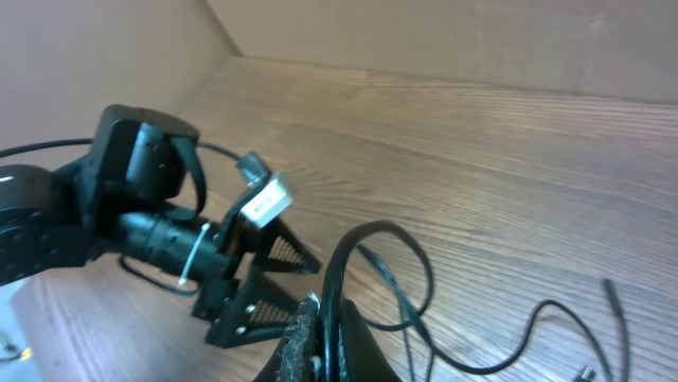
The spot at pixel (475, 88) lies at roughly 23 inches from the camera.
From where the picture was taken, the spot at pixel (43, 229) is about 9 inches away.
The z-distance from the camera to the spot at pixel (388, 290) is 18 inches.
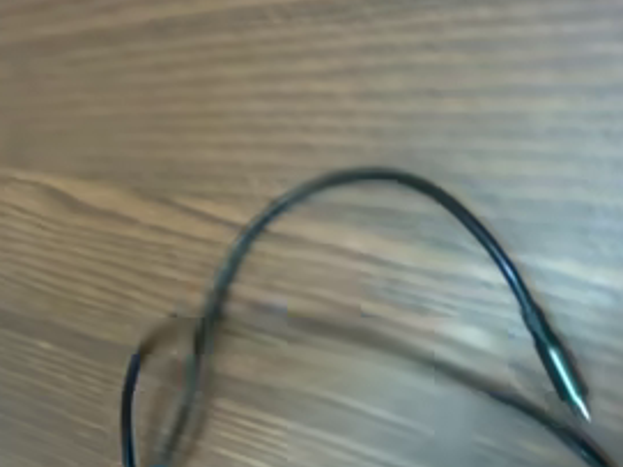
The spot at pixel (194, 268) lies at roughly 13 inches from the camera.
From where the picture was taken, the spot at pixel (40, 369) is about 14 inches away.
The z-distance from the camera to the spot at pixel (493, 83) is 11 inches.
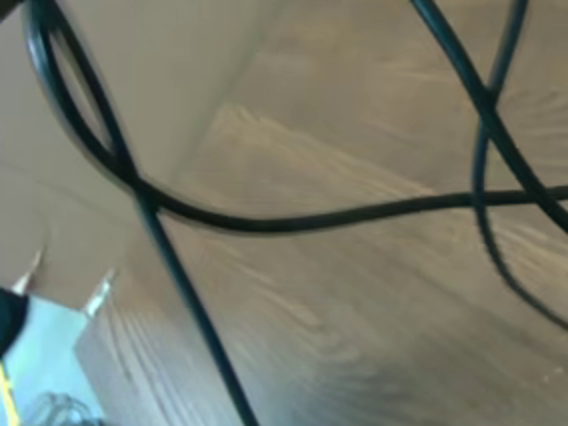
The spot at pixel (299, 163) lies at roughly 31 inches from the camera.
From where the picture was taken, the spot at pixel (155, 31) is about 38 inches away.
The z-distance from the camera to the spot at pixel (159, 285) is 36 inches.
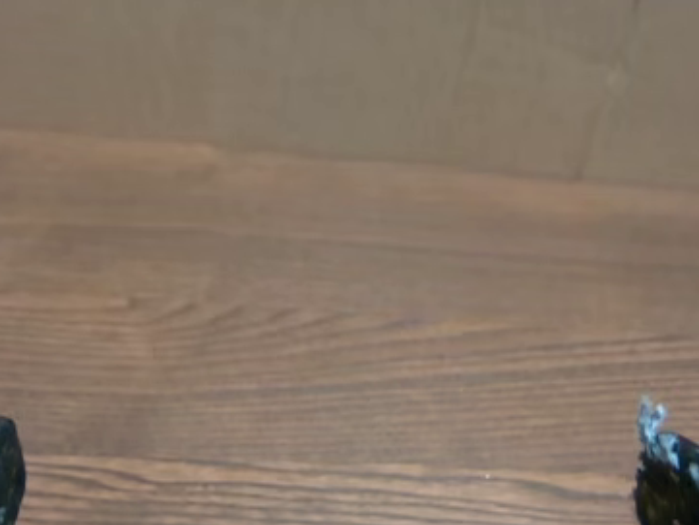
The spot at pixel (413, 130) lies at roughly 24 inches from the camera.
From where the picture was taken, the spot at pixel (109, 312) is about 15 inches away.
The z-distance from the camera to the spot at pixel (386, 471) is 12 inches.
